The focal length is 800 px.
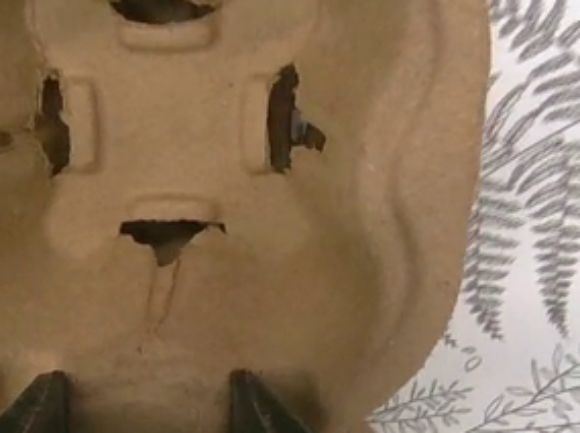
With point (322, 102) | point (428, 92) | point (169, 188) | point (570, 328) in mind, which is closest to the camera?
point (428, 92)

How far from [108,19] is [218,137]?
32 mm

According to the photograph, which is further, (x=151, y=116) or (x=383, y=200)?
(x=151, y=116)

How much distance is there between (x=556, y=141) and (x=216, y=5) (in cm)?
11.2

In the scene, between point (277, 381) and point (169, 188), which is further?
point (169, 188)

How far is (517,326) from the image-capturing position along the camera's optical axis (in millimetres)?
237

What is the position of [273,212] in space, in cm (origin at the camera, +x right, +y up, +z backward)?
(-0.4, 0.1, -16.8)

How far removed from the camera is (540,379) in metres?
0.241

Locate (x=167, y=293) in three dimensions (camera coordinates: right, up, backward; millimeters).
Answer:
(-24, -15, -157)

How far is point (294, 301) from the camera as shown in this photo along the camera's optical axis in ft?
0.509

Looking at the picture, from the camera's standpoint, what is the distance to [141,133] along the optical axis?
0.164m

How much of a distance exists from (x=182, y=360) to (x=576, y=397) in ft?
0.472

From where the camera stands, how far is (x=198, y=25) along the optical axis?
0.514 ft

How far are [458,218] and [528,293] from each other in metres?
0.115

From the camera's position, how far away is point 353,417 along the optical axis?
141 mm

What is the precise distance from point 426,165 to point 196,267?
0.057 metres

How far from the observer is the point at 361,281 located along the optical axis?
142mm

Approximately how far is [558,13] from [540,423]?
4.51 inches

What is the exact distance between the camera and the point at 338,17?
0.464ft

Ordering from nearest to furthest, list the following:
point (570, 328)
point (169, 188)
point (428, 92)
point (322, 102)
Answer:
1. point (428, 92)
2. point (322, 102)
3. point (169, 188)
4. point (570, 328)

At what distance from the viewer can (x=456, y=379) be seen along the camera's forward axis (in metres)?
0.240

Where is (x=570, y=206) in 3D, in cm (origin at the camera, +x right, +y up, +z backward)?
(7.5, 0.2, -23.1)
